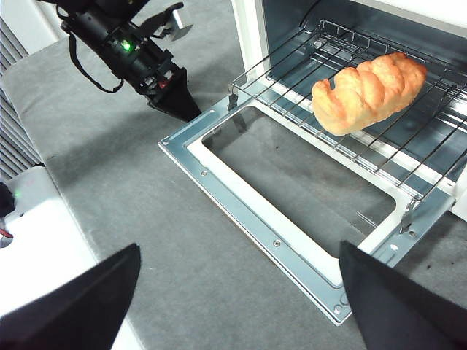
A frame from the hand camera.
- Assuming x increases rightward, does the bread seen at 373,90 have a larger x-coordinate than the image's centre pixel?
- yes
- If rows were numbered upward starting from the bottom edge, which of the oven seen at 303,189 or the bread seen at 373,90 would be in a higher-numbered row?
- the bread
